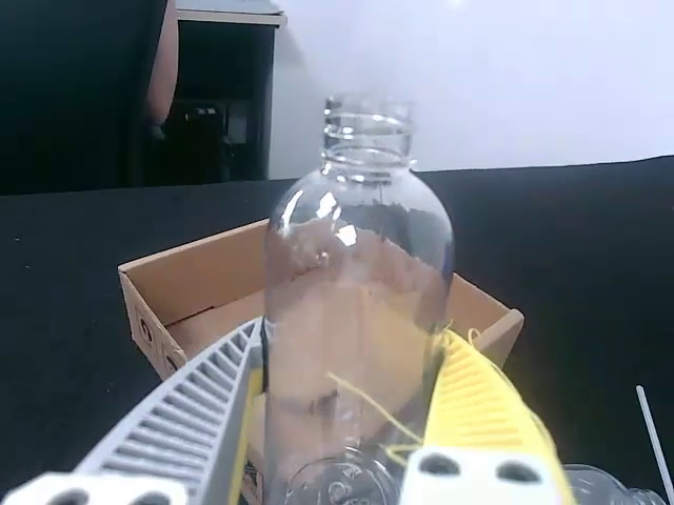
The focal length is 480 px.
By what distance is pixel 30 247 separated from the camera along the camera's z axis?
0.342 m

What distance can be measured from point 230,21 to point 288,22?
0.188 m

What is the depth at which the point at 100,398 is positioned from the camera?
247 mm

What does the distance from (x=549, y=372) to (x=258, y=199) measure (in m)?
0.272

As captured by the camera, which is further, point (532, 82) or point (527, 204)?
point (532, 82)

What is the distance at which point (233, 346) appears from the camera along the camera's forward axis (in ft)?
0.370

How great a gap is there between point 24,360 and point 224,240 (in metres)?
0.126

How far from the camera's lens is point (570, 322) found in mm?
352

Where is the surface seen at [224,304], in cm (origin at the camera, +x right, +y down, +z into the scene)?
(-6.6, 3.8, 31.4)

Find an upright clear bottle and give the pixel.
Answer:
(358, 316)

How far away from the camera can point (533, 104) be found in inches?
35.33

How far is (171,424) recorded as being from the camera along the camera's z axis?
89mm

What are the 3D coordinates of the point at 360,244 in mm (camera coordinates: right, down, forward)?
(7, 0, 94)

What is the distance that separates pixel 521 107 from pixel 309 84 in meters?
0.829

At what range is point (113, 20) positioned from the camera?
57.4 centimetres

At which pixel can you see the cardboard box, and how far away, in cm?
(190, 278), 28.8 cm

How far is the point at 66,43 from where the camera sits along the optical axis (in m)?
0.554

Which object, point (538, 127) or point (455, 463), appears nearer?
point (455, 463)

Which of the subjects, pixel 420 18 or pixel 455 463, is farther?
pixel 420 18
